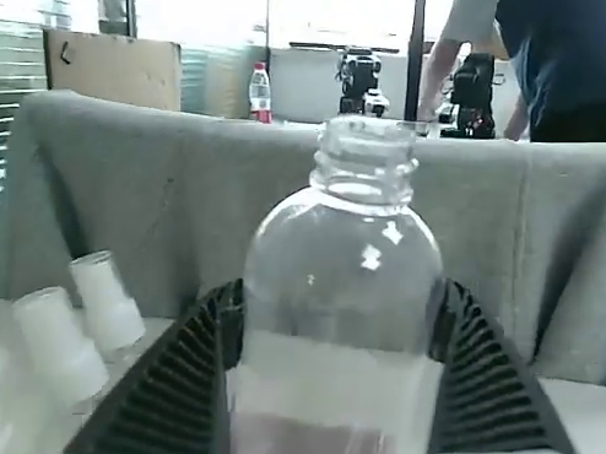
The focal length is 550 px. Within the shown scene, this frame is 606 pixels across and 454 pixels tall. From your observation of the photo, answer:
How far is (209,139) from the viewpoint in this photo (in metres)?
0.463

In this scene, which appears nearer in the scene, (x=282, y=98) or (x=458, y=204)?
(x=458, y=204)

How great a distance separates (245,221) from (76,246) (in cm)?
15.7

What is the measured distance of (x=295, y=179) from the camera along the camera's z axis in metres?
0.455

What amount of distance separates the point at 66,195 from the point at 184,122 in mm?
120

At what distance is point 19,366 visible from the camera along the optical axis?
0.492m

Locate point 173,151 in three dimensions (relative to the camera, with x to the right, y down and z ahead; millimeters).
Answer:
(-105, -62, 466)

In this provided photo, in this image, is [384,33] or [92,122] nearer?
[92,122]

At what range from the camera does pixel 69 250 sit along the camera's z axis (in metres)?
0.506

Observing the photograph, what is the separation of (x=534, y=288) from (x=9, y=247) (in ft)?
1.493

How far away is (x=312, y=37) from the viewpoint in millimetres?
2040

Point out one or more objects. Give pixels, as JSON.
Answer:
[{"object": "clear bottle", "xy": [339, 312]}]

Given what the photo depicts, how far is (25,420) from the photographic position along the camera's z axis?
0.415m

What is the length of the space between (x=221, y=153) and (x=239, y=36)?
4.854 ft

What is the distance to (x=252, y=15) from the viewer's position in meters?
1.872

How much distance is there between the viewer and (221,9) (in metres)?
1.726

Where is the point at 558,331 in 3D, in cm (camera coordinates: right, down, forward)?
(21.2, 8.7, 44.3)

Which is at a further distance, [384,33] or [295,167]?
[384,33]
